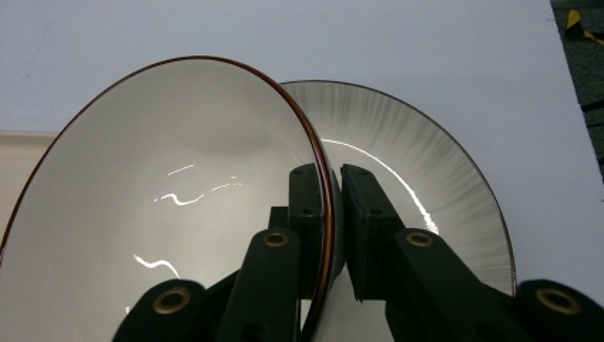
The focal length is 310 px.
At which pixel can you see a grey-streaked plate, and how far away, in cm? (428, 177), 15.7 cm
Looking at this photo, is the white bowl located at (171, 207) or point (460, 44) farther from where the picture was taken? point (460, 44)
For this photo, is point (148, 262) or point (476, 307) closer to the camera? point (476, 307)
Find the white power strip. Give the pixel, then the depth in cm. No white power strip in view
